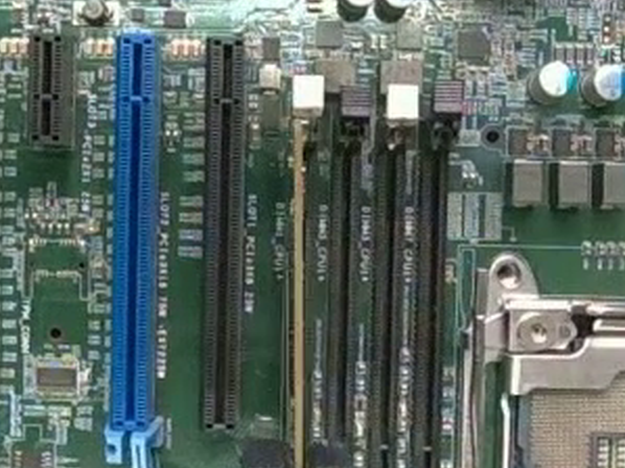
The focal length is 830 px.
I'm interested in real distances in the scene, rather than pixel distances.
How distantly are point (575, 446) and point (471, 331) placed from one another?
3.7cm

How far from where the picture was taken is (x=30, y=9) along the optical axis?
7.50 inches

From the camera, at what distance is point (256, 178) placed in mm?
195

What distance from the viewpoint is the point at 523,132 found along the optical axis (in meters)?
0.20

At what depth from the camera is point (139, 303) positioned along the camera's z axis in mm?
185

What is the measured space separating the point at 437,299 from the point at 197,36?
3.32 inches

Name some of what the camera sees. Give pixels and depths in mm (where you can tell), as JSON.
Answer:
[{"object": "motherboard", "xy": [59, 214], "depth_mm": 193}, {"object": "ram", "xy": [299, 322]}]

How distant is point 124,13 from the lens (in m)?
0.19

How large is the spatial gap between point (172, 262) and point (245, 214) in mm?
21

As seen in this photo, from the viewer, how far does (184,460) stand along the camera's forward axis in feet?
0.65

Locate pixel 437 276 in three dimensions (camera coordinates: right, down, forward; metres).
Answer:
(0.029, 0.010, 0.197)

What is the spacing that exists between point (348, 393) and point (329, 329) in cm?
1.6

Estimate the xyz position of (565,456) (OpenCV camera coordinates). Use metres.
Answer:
(0.059, 0.052, 0.201)

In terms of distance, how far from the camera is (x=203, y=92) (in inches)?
7.34

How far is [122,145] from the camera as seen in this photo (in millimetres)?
185
